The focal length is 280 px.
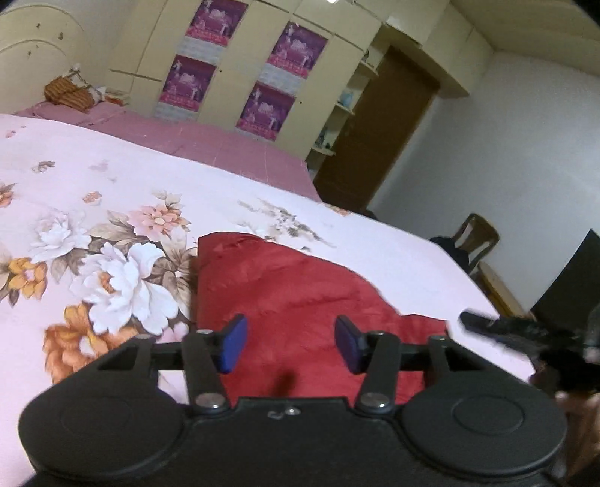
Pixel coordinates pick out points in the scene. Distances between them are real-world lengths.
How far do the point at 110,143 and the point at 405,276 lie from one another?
70.9cm

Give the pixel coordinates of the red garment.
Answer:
[300,289]

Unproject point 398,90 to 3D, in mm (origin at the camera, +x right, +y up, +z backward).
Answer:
(1173, 1836, -2632)

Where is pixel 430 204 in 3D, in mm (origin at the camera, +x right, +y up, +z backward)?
(1436, 514, -2694)

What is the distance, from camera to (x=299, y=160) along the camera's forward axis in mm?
2053

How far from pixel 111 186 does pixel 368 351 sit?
1.453 feet

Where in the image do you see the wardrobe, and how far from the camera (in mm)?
(240, 67), 1919 mm

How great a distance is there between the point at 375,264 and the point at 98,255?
0.502 m

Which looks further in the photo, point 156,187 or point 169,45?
point 169,45

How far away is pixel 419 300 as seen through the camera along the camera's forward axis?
21.26 inches

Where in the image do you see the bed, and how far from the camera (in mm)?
(112,169), 408 mm

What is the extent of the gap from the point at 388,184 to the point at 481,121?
150.0cm

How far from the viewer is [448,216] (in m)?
2.450

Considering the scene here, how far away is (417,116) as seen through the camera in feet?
9.435

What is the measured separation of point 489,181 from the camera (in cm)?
203.8

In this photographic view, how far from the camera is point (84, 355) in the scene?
167 millimetres

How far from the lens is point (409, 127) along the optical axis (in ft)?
9.701

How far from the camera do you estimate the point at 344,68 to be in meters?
2.058

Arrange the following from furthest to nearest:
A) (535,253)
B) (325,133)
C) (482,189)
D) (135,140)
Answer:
(325,133), (482,189), (535,253), (135,140)

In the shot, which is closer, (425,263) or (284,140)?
(425,263)
